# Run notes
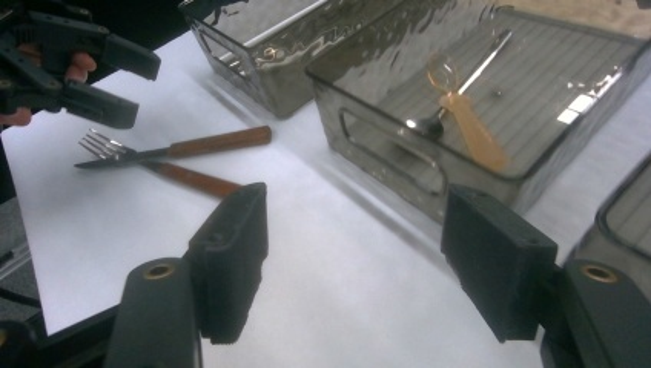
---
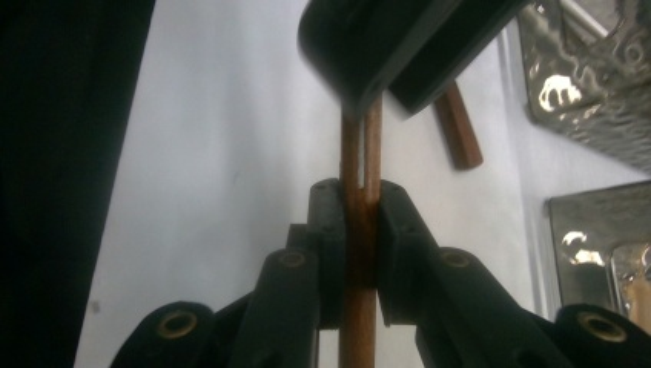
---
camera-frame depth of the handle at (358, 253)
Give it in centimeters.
8.4 centimeters
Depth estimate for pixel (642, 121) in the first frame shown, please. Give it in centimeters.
23.6 centimeters
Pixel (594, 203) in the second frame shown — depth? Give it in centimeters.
19.8 centimeters
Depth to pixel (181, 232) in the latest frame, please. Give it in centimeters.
10.8 centimeters
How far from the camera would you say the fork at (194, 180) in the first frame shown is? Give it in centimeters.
27.9 centimeters
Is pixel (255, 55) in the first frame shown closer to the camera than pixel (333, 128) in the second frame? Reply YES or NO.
NO
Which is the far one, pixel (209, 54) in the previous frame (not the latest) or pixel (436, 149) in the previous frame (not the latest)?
pixel (209, 54) in the previous frame (not the latest)
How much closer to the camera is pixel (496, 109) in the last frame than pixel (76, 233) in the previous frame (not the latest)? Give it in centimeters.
6.1 centimeters
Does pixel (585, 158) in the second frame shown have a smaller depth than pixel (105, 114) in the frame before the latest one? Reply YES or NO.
NO
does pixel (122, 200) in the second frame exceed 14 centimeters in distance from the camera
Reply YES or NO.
NO
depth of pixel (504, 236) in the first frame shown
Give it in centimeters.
7.3 centimeters
